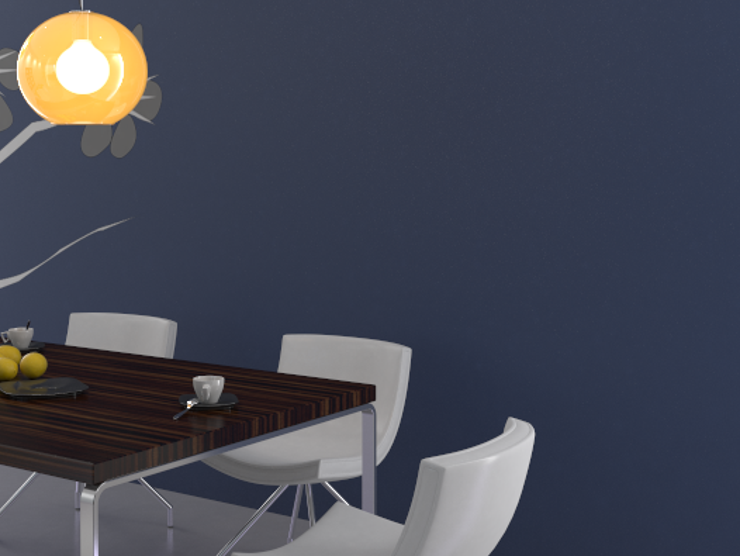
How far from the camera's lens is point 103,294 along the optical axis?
5510 millimetres

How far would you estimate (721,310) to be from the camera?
159 inches

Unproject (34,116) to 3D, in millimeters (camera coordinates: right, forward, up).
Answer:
(-1557, 5669, 748)

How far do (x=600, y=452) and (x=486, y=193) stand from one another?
3.15 ft

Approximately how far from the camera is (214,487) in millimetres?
5244

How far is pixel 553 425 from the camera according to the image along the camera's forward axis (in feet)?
14.4

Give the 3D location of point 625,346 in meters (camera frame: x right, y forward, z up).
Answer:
(0.84, 4.22, -0.22)

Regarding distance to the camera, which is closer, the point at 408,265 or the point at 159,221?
the point at 408,265

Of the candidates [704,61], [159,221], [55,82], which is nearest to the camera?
[55,82]

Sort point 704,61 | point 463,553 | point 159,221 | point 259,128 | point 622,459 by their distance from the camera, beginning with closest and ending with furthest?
point 463,553 → point 704,61 → point 622,459 → point 259,128 → point 159,221

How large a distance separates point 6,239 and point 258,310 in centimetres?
154

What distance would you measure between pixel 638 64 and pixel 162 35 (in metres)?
2.10

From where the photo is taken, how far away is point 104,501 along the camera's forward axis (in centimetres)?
520

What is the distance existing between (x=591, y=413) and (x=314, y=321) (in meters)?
1.16

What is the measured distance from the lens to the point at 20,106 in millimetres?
5716

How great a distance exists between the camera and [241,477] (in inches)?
156

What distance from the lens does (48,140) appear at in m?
5.63

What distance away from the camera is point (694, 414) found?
411 centimetres

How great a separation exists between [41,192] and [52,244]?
9.8 inches

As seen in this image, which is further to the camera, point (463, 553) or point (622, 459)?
point (622, 459)

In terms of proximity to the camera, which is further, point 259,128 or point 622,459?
point 259,128

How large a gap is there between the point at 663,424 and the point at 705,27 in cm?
128

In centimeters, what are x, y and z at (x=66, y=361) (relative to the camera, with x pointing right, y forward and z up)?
(-97, 396, -27)
